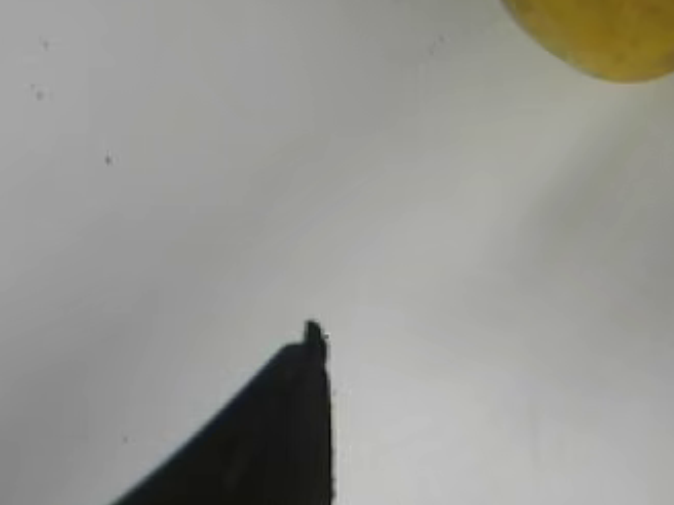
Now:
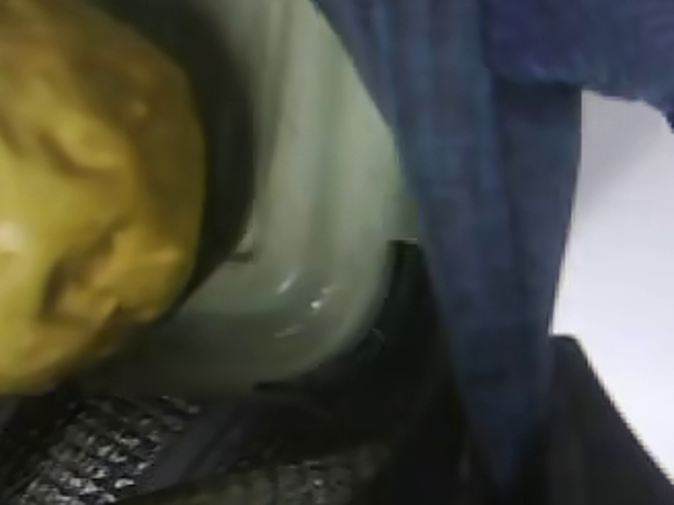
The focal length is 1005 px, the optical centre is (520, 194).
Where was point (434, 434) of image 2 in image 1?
on the gripper
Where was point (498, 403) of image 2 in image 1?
on the gripper
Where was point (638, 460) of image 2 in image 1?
on the gripper
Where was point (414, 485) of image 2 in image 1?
on the gripper
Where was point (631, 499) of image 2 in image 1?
on the gripper
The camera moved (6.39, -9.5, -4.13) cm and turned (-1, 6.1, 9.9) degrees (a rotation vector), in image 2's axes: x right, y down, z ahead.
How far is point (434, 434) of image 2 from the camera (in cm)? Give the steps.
Match in image 1: it moves with the camera, so can't triangulate
Depth ≈ 9.3 cm
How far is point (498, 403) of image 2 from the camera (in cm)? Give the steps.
Match in image 1: it moves with the camera, so can't triangulate
Depth ≈ 9.9 cm
